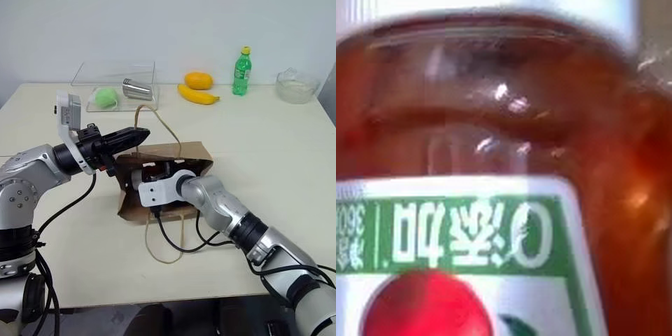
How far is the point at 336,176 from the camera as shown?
0.091 meters

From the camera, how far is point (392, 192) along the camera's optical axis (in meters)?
0.088

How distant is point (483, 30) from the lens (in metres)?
0.097

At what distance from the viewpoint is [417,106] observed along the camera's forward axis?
0.091m

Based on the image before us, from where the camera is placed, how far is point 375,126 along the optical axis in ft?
0.301

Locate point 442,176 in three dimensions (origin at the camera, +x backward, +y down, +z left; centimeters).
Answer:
(-8.8, 0.1, 0.8)

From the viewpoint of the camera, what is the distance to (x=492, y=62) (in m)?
0.094

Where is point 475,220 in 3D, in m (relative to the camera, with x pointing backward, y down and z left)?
(-0.086, 0.007, 0.004)

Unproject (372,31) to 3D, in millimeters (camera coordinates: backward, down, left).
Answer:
(-99, -20, 19)

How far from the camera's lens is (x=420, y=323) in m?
0.083

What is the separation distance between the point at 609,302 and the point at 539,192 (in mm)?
17

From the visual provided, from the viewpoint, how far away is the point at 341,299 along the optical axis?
86 millimetres

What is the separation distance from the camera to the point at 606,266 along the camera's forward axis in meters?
0.088
